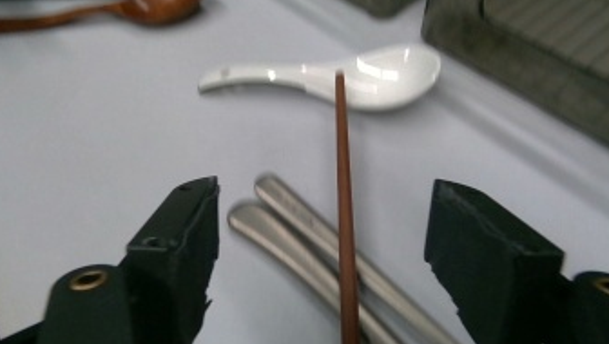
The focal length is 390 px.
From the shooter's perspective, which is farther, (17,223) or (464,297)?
(17,223)

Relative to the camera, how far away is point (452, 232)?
3.51 inches

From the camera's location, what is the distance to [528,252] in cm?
6.8

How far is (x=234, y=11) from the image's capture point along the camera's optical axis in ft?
0.91

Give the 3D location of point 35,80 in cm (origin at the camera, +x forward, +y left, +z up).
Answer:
(25.9, 18.4, 6.3)

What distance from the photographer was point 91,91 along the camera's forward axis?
24.6 cm

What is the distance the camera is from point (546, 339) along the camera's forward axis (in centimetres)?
7.1

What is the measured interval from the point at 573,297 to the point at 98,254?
183 millimetres

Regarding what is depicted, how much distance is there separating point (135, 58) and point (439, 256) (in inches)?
9.48

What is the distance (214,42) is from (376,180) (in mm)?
148

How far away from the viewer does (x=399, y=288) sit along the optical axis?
156 mm

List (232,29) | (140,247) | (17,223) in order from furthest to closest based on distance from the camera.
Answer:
(232,29), (17,223), (140,247)

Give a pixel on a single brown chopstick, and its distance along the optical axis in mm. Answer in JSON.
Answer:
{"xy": [345, 230], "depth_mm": 163}

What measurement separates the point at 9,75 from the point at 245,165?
0.20 meters

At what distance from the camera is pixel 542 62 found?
18.4cm

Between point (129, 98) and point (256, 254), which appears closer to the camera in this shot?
point (256, 254)

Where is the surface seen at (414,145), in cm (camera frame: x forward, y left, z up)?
(19.7, -5.4, 1.3)

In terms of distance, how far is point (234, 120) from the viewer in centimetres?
21.9
